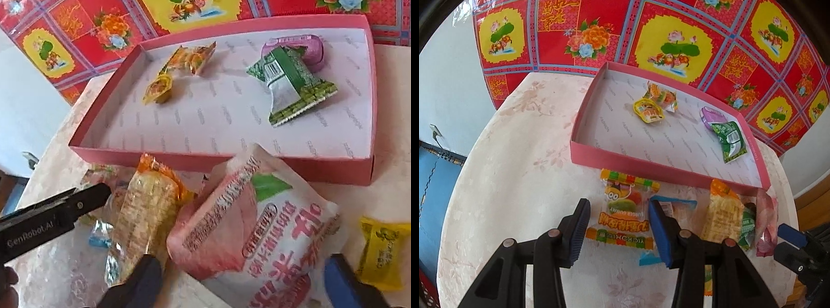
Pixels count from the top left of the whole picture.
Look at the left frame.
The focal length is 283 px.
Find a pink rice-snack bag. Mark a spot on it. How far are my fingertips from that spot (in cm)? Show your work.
Where the fingertips would meet: pixel (247, 260), depth ≈ 12.9 cm
Pink rice-snack bag: pixel (262, 239), depth ≈ 12.6 cm
Forward = object depth - fingertip depth = 12.6 - 12.9 = -0.3 cm
Right of the fingertips ≈ 0.7 cm
Down from the fingertips ≈ -1.1 cm
Straight-line distance = √(forward² + right² + down²) = √((-0.3)² + 0.7² + (-1.1)²) = 1.3 cm
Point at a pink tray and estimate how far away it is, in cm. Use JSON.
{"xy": [220, 117], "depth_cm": 24.2}
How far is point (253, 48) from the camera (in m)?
0.283
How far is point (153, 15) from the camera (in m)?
0.280
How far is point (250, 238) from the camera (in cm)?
12.5
